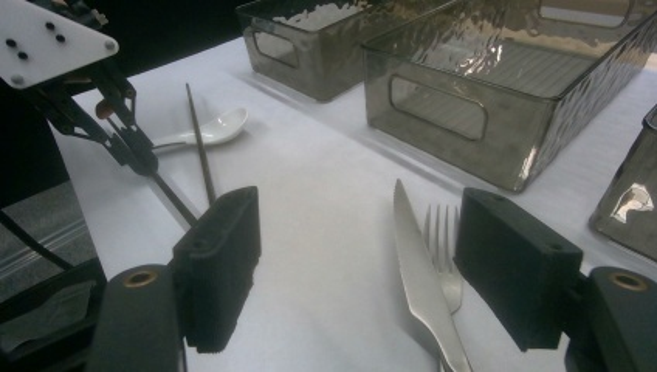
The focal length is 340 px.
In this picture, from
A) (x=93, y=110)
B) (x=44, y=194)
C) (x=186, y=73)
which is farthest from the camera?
(x=44, y=194)

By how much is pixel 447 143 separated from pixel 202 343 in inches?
9.04

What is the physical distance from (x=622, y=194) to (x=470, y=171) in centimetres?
9.0

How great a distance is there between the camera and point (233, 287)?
76 millimetres

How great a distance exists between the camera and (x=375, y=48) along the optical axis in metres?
0.26

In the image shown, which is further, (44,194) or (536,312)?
(44,194)

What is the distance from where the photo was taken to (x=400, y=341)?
0.17m

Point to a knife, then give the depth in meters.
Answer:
(416,262), 0.189 meters

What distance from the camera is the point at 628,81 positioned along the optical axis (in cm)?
31.8

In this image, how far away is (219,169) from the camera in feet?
0.98

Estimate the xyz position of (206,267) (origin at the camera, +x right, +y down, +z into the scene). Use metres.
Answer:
(-0.024, 0.016, 0.065)

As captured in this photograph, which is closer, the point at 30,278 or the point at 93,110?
the point at 93,110

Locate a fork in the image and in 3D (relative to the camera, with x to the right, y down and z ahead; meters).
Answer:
(443, 239), at (0.075, 0.035, 0.218)

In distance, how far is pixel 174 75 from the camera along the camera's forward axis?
18.32 inches

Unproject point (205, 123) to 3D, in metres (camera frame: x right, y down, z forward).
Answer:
(-0.132, -0.068, 0.362)

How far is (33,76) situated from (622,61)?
1.315ft

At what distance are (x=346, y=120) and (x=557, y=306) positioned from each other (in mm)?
282

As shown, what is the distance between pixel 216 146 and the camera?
0.33 m

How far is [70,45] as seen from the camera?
0.20 metres
